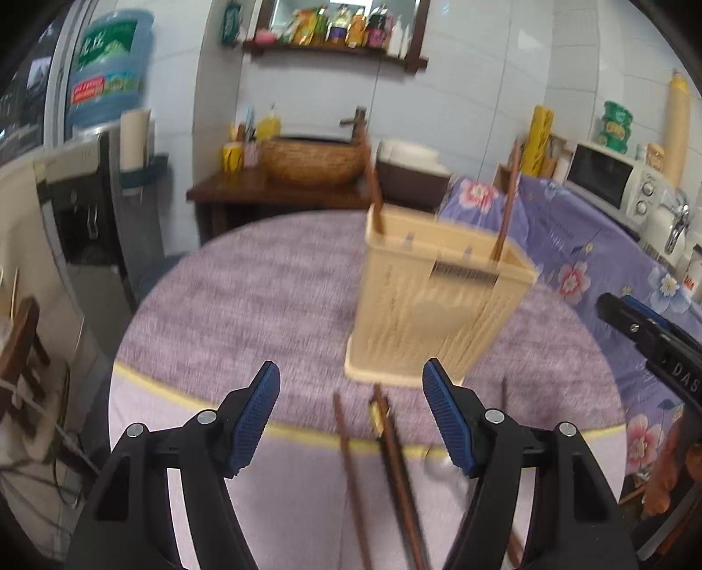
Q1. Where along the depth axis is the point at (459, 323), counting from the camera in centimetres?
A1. From the viewpoint of this photo, the point at (459, 323) is 21.0 centimetres away.

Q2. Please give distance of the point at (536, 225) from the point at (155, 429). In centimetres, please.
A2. Measured point to point, the point at (536, 225) and the point at (155, 429) are 122.0 centimetres apart.

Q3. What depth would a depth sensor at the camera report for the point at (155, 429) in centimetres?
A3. The camera is separated from the point at (155, 429) by 17.3 centimetres.

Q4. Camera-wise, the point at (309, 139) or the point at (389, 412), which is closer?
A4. Checking the point at (309, 139) against the point at (389, 412), the one with less depth is the point at (389, 412).

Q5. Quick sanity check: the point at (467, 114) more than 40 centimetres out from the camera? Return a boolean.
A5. True

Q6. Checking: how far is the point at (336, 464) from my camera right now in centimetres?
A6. From where the picture was taken, the point at (336, 464) is about 19.2 centimetres away.

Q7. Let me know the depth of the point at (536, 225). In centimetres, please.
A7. In camera coordinates, the point at (536, 225) has a depth of 86.9 centimetres.

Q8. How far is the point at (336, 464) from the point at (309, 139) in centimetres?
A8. In the real scene, the point at (336, 464) and the point at (309, 139) are separated by 107.0 centimetres, point to point.

